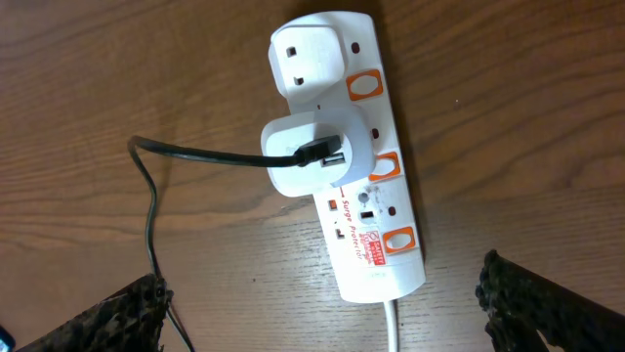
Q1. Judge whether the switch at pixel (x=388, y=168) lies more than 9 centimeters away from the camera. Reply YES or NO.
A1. YES

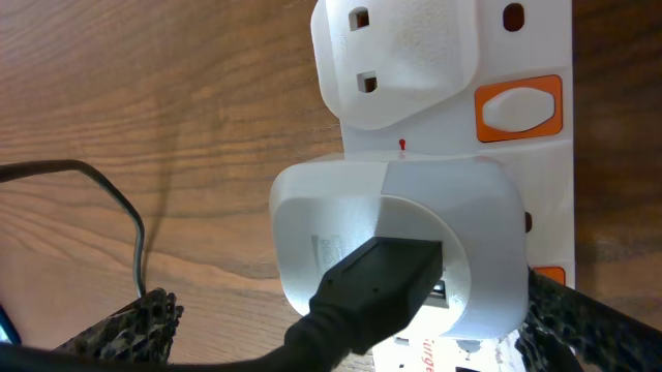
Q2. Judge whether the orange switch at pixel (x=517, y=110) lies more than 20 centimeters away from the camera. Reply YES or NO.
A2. NO

